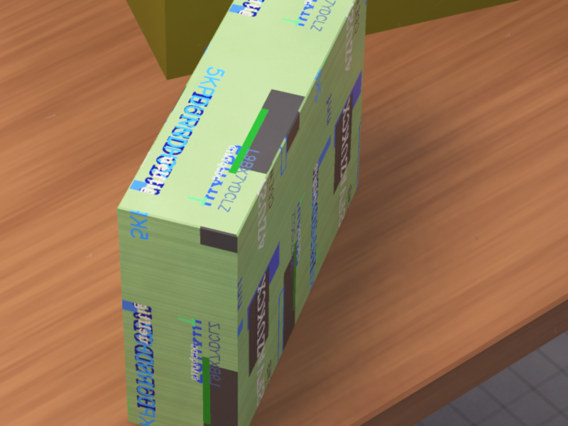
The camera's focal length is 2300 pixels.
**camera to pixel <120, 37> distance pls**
137 cm.

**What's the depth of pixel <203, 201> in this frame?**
105 cm.

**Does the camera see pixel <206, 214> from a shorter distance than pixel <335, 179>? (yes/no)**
Yes.

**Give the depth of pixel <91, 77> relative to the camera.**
134 cm.

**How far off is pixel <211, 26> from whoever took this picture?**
132 cm.

